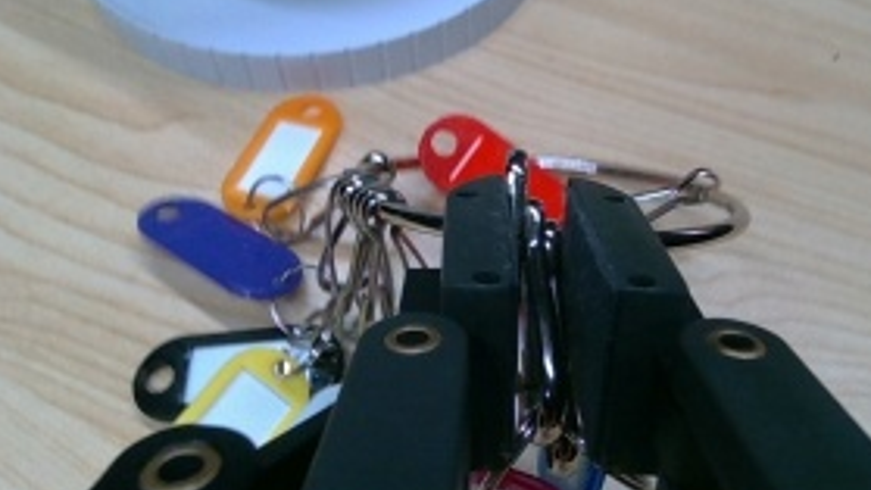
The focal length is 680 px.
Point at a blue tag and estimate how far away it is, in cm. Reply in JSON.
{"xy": [220, 248], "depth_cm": 16.7}
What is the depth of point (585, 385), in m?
0.086
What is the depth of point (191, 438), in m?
0.062
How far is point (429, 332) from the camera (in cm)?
7.6
